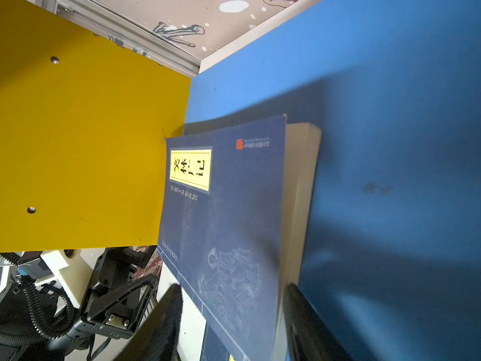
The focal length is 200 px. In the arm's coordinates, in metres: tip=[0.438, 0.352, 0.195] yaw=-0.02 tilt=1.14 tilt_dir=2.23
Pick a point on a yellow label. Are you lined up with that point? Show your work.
Yellow label: at (190, 163)
Going straight down, the gripper lands at: (256, 289)
Offset right in the picture ~ -0.074 m
Offset up in the picture ~ 0.088 m
Picture right, in the arm's axes = (cos(yaw), sin(yaw)) = (cos(-0.02), sin(-0.02)) = (1.000, -0.020)
Picture up, in the arm's axes = (-sin(yaw), cos(yaw)) = (0.020, 1.000)
Move = offset right * picture right + offset up * picture up = -0.074 * (1.000, -0.020) + 0.088 * (0.020, 1.000) = (-0.072, 0.089) m
Target = tip + move = (0.438, 0.352) + (-0.072, 0.089) = (0.366, 0.441) m
Distance to move = sqrt((-0.072)**2 + 0.089**2) = 0.114 m
Lined up (within 0.02 m)? 0.114 >= 0.02, so no
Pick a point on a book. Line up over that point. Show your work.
Book: at (240, 171)
Going straight down, the gripper lands at: (256, 289)
Offset right in the picture ~ -0.002 m
Offset up in the picture ~ 0.060 m
Picture right, in the arm's axes = (cos(yaw), sin(yaw)) = (cos(-0.02), sin(-0.02)) = (1.000, -0.020)
Picture up, in the arm's axes = (-sin(yaw), cos(yaw)) = (0.020, 1.000)
Move = offset right * picture right + offset up * picture up = -0.002 * (1.000, -0.020) + 0.060 * (0.020, 1.000) = (-0.001, 0.060) m
Target = tip + move = (0.438, 0.352) + (-0.001, 0.060) = (0.437, 0.412) m
Distance to move = sqrt((-0.001)**2 + 0.060**2) = 0.060 m
Lined up already (within 0.02 m)? 0.060 >= 0.02, so no
